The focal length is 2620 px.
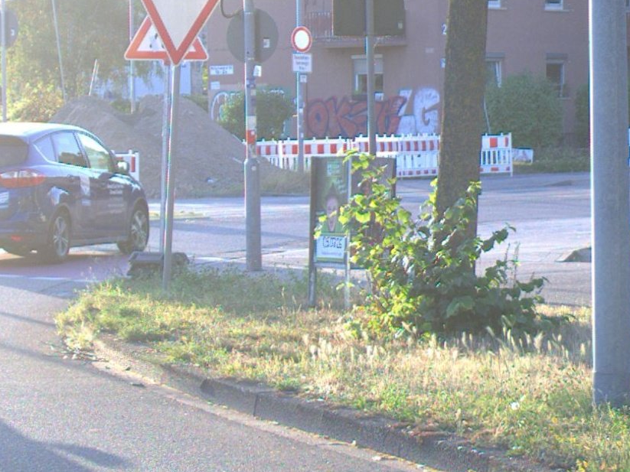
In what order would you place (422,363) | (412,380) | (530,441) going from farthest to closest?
(422,363), (412,380), (530,441)

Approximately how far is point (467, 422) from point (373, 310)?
8315 mm

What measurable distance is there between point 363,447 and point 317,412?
0.83 metres

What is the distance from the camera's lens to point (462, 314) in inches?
693

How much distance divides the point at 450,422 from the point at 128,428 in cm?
199

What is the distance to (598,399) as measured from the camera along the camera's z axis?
42.9 feet

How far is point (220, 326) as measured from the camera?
1872 cm

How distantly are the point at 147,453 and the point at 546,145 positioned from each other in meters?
56.4

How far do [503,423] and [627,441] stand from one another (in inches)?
39.9

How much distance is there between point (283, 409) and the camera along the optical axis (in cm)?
1387

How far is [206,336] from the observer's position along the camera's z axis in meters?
17.9

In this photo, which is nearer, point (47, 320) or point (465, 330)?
point (465, 330)

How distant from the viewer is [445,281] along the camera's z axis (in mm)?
17788

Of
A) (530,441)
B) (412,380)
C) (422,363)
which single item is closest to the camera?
(530,441)

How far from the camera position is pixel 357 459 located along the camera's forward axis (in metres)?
12.2

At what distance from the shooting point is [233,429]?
13.4 metres

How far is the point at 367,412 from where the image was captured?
1297 cm

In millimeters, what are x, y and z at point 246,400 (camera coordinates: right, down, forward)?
(-376, 901, 14486)

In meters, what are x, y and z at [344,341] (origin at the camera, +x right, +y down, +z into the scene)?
(0.19, 0.70, 17.52)

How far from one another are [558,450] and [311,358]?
493cm

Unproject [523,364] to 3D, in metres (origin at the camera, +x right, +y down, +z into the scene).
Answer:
(1.21, 0.74, 15.18)

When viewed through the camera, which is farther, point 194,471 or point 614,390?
point 614,390

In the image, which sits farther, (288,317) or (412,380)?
(288,317)
